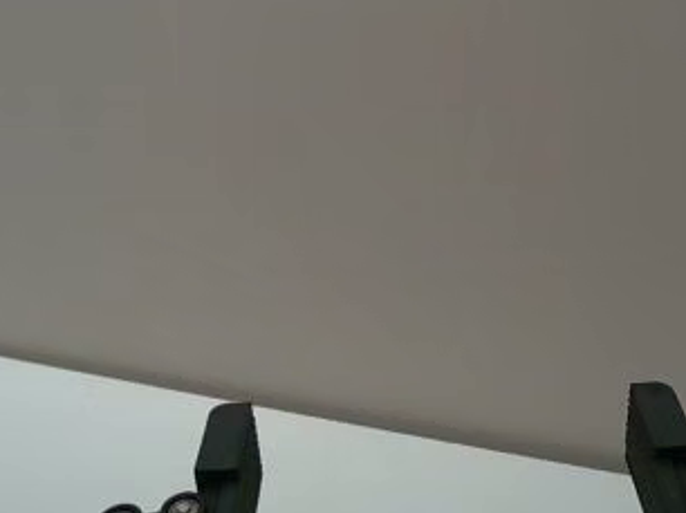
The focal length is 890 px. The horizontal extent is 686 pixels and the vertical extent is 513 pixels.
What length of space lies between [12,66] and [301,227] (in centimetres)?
18.1

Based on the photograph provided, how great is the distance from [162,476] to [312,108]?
0.190m

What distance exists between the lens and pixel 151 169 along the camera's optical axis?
47.3 cm

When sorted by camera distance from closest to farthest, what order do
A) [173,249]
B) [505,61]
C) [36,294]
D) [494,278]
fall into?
[505,61] < [494,278] < [173,249] < [36,294]

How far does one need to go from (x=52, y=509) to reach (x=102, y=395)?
0.271 feet

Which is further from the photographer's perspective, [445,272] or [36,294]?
[36,294]

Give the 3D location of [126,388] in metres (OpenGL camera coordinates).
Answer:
(-0.118, -0.072, -0.502)

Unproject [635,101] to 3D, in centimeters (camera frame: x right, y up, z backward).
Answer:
(12.1, 6.4, -35.3)

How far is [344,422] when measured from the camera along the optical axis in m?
0.496

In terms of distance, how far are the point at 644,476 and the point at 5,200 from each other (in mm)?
454

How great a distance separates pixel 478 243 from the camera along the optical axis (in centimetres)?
41.2

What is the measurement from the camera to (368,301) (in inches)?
17.83

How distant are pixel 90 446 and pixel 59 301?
0.117 metres

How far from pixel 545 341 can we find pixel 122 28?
0.259m

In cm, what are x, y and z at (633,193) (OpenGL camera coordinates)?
(12.5, 2.7, -37.1)

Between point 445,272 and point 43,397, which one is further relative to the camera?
point 43,397

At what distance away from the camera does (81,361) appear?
55.9cm

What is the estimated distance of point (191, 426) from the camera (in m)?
0.476

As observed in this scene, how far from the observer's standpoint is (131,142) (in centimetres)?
47.1

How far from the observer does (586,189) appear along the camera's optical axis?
1.242 ft

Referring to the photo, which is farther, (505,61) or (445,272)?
(445,272)

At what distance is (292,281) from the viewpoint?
1.534 ft

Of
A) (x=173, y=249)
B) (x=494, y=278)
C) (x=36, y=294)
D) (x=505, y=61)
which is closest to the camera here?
(x=505, y=61)
